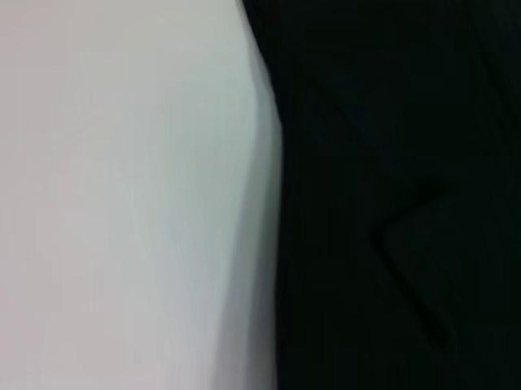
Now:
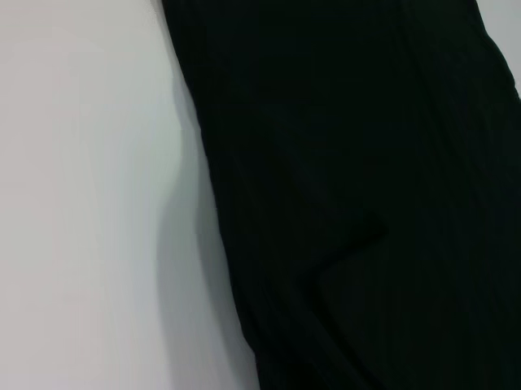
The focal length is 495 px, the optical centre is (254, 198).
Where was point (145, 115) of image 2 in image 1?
[226, 84]
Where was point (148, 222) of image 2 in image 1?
[234, 178]
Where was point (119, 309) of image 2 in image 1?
[215, 251]
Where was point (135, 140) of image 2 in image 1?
[219, 107]
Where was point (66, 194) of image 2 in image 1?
[166, 152]
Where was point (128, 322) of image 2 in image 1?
[223, 263]
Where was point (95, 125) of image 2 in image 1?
[186, 92]
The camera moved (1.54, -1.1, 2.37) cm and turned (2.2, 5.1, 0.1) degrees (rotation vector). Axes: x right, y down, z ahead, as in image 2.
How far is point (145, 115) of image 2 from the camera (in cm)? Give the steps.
Match in image 1: (226, 84)
Lens distortion: small
Corrected for the turn = (226, 84) rotated by (-2.2, -5.1, -0.1) degrees = (182, 103)
Disparity in x = 182 - 145 = 37 px
Pixels from centre = 182 - 254 = -72 px
Depth = (focal length * move right - pixels from centre * move ahead) / disparity = (495 * 1.54 - (-72) * 2.37) / 37 = (762.3 - (-170.64)) / 37 = 932.94 / 37 = 25.2 cm
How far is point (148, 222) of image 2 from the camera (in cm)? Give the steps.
Match in image 1: (234, 178)
Lens distortion: small
Corrected for the turn = (234, 178) rotated by (-2.2, -5.1, -0.1) degrees = (190, 197)
Disparity in x = 190 - 148 = 42 px
Pixels from centre = 190 - 254 = -64 px
Depth = (focal length * move right - pixels from centre * move ahead) / disparity = (495 * 1.54 - (-64) * 2.37) / 42 = (762.3 - (-151.68)) / 42 = 913.98 / 42 = 21.8 cm
